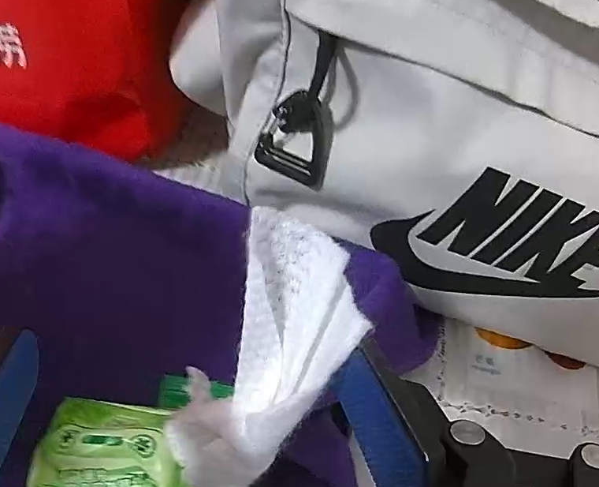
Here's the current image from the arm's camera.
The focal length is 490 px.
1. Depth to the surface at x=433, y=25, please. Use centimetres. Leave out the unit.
15.9
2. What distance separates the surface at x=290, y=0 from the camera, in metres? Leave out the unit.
0.176
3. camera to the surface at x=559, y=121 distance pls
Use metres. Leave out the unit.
0.167
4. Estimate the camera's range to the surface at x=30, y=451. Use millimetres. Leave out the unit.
174
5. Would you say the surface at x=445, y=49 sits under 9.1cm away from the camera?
No
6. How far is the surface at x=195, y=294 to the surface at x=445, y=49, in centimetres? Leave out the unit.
16.0
